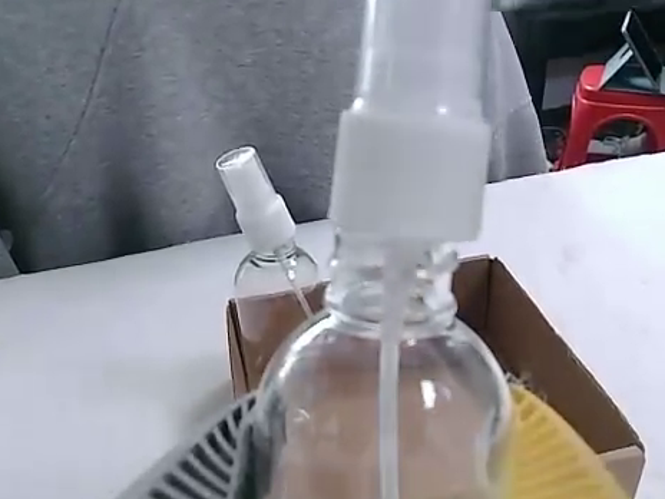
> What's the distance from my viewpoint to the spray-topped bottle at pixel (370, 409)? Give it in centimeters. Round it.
10 cm
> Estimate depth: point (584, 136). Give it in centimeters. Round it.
137 cm
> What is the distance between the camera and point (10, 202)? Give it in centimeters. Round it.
54 cm
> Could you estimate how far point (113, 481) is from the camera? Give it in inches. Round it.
13 in
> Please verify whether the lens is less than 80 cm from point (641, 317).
yes
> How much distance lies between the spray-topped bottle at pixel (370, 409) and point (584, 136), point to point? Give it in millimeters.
1399 mm
